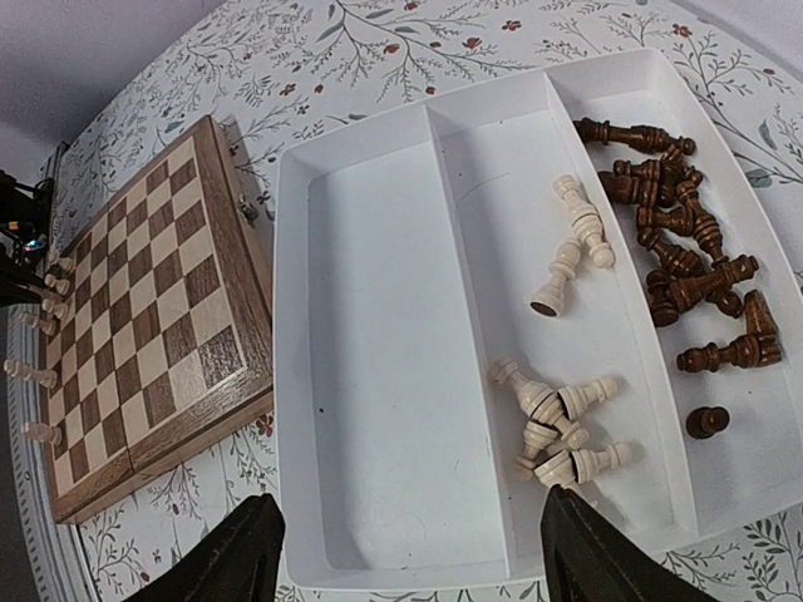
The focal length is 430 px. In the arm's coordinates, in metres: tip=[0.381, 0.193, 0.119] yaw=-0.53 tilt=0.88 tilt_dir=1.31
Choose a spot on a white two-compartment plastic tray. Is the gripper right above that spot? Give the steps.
White two-compartment plastic tray: pixel (422, 228)
Where the gripper would land: (477, 490)
Gap right in the image ≈ -0.023 m
Gap up in the image ≈ 0.149 m
Image right, in the arm's axes = (cos(yaw), sin(yaw)) = (cos(-0.53), sin(-0.53)) = (0.863, -0.506)
Image up, in the arm's axes = (-sin(yaw), cos(yaw)) = (0.506, 0.863)
Move = gap right × image right + gap up × image up = -0.023 × (0.863, -0.506) + 0.149 × (0.506, 0.863) = (0.056, 0.140) m
Goal = tip + move = (0.381, 0.193) + (0.056, 0.140) = (0.437, 0.333) m
Length of the move = √(0.056² + 0.140²) = 0.151 m
Lined up (within 0.02 m)? 0.151 ≥ 0.02, so no
